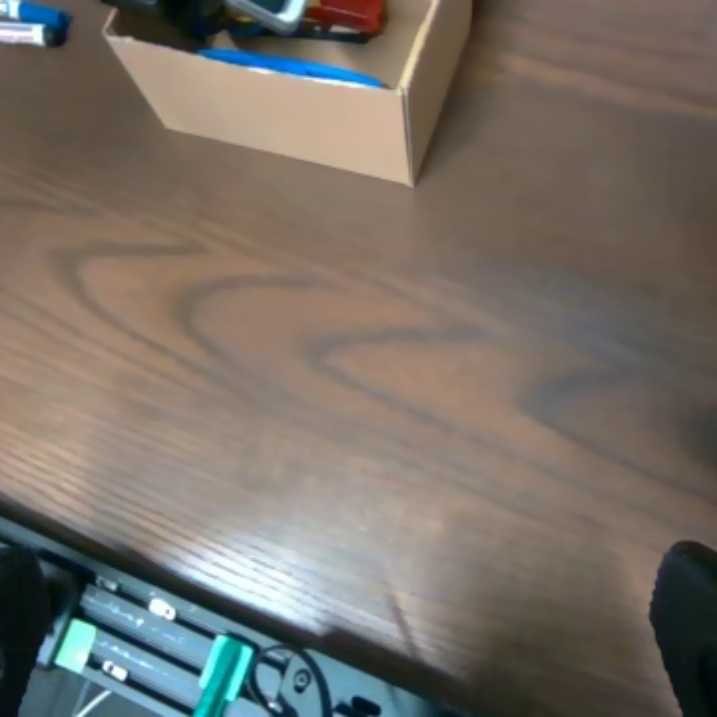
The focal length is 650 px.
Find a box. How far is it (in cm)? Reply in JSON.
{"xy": [341, 126], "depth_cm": 39.0}
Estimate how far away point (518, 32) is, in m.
0.455
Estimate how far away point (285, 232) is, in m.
0.438
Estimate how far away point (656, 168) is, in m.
0.413
